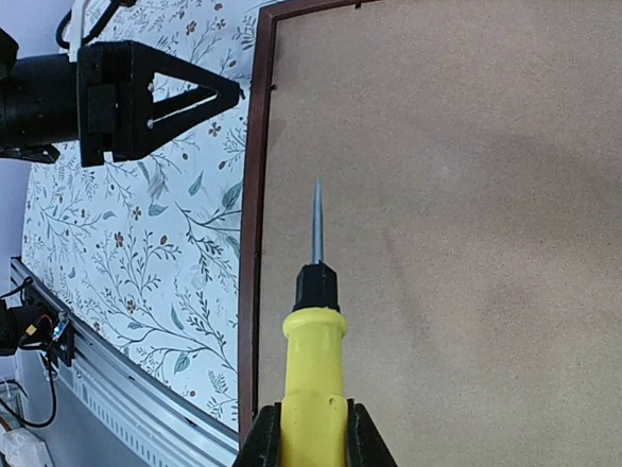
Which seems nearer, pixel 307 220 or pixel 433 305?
pixel 433 305

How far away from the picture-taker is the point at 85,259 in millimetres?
413

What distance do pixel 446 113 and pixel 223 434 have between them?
1.096 feet

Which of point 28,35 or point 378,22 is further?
point 28,35

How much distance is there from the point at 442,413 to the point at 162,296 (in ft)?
0.902

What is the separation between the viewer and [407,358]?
22.5 centimetres

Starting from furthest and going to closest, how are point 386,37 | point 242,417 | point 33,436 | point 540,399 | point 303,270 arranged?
point 33,436
point 242,417
point 386,37
point 540,399
point 303,270

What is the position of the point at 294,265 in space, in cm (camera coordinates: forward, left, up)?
(26.4, 1.2, -2.4)

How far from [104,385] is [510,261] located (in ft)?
1.576

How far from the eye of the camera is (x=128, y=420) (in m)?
0.376

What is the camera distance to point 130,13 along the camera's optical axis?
0.393 m

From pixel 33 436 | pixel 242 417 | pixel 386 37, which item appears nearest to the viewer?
pixel 386 37

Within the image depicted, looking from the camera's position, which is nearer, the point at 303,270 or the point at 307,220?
the point at 303,270

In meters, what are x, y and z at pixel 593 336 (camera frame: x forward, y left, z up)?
(0.171, -0.176, -0.064)

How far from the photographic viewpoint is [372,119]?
238 millimetres

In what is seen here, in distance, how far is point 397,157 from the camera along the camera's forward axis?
0.231 m

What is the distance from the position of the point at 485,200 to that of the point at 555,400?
14.0 cm

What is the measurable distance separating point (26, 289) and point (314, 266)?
65.1 cm

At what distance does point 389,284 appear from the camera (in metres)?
0.232

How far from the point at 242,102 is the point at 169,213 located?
0.129 metres

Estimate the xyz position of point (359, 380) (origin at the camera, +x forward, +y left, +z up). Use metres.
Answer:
(0.240, -0.034, -0.103)

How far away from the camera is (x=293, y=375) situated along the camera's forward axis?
0.088m

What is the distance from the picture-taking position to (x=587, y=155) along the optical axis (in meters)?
0.175
